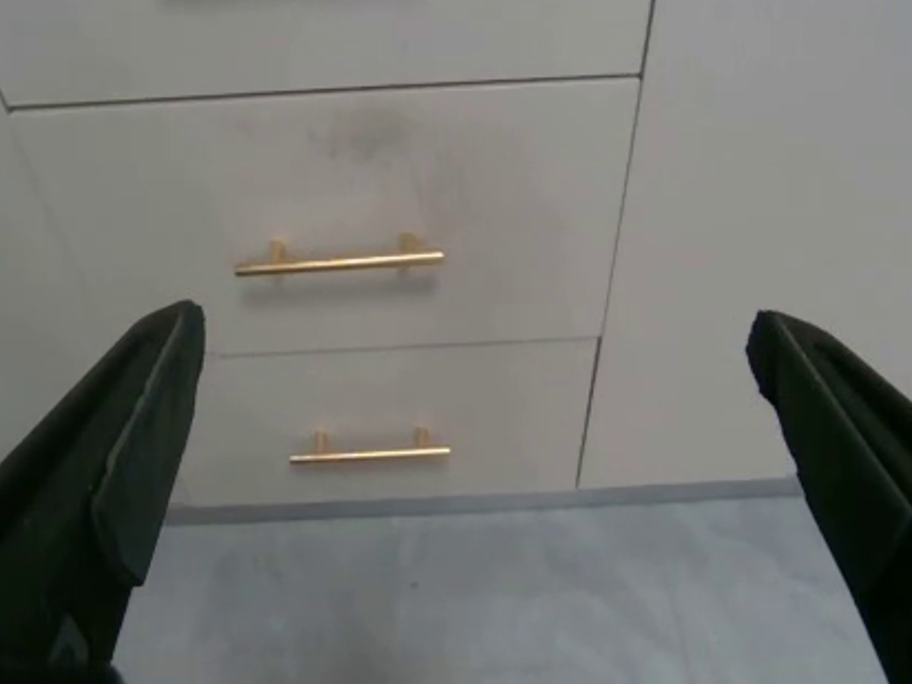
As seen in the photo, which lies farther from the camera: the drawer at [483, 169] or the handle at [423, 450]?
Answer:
That would be the handle.
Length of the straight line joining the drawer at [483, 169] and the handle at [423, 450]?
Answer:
Looks like 31.2 cm.
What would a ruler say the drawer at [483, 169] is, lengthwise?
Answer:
Looks like 41.4 cm.
